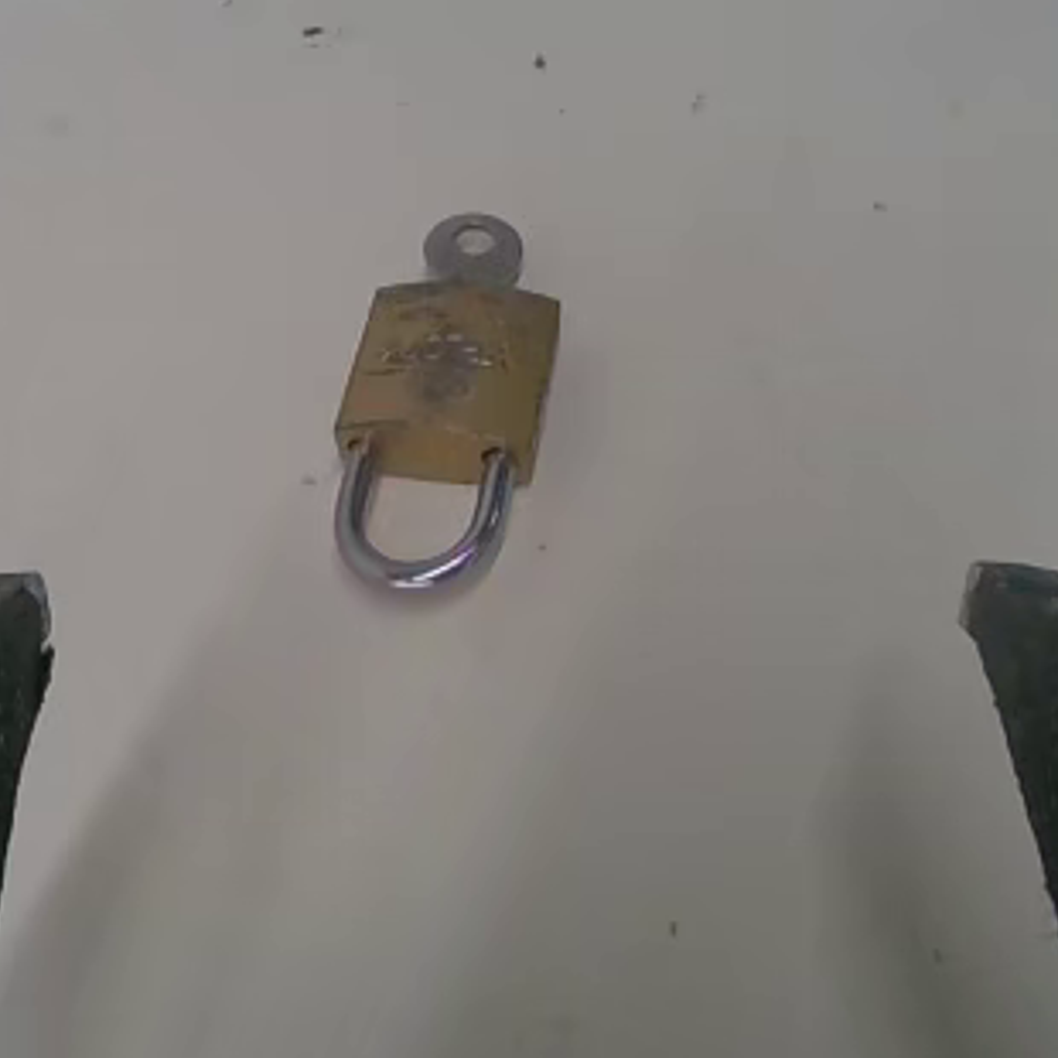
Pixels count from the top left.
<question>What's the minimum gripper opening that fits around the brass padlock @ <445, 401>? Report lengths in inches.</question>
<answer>0.9 inches.</answer>
